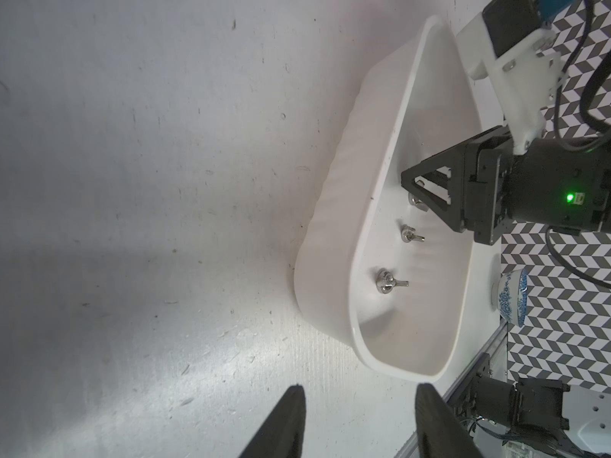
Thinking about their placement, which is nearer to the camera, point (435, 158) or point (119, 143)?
point (119, 143)

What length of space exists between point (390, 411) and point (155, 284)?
0.249 meters

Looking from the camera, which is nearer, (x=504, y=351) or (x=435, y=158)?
(x=435, y=158)

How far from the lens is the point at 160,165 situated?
0.421 ft

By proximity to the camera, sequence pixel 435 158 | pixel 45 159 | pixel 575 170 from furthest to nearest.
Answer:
pixel 435 158, pixel 575 170, pixel 45 159

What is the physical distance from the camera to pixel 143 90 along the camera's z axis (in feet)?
0.408

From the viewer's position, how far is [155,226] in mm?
127

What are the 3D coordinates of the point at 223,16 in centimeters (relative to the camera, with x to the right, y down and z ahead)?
(-4.1, -10.3, 14.6)

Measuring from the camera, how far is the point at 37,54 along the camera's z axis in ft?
0.350

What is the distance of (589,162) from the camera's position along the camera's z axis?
5.28 inches

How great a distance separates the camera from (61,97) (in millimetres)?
110

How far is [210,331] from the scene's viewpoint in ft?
0.465

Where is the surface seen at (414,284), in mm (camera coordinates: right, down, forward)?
(111, 53, 244)

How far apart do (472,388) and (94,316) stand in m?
0.490

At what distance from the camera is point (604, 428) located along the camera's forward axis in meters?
0.234

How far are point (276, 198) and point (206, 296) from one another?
0.216ft

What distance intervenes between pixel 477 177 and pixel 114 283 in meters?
0.214
